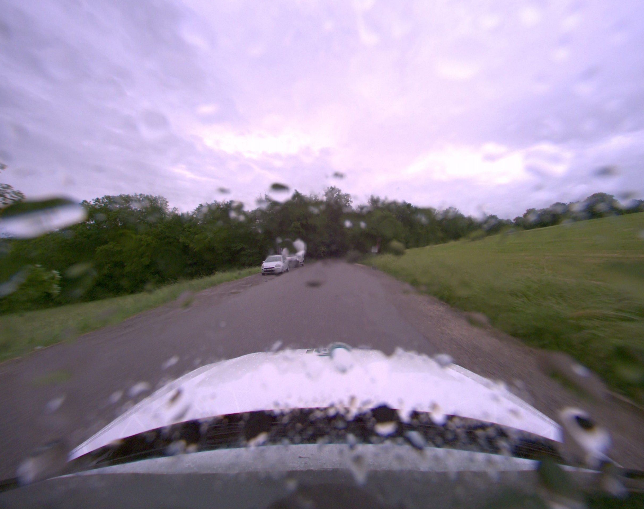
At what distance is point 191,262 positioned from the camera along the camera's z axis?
5237 centimetres

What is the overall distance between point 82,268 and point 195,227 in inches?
960

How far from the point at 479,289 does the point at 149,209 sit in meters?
66.1

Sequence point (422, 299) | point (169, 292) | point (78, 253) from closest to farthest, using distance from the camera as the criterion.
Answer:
point (422, 299), point (169, 292), point (78, 253)

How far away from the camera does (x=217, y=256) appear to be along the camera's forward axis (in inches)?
1962

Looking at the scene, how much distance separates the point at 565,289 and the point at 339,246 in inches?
2532

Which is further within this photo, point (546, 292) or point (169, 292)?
point (169, 292)

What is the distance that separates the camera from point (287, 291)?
10.1m

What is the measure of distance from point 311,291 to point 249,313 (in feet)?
12.5

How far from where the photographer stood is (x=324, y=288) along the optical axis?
34.0ft

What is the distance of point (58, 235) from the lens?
52.0m

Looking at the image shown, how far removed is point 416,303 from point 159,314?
290 inches

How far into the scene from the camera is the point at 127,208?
5499 centimetres

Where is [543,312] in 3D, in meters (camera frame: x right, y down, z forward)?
(4.00, 1.04, 4.64)

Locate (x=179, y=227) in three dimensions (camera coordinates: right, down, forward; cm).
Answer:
(-2834, -534, 5123)

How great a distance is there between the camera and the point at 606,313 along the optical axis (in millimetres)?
3822

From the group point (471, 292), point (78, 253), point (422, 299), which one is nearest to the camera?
point (471, 292)

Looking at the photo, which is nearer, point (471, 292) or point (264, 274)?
point (471, 292)

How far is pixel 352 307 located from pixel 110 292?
6282cm

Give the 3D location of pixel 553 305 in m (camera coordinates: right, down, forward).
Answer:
(3.92, 0.86, 4.35)

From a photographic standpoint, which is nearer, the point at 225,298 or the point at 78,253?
the point at 225,298

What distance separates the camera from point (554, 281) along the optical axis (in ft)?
19.1

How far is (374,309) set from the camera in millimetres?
6721
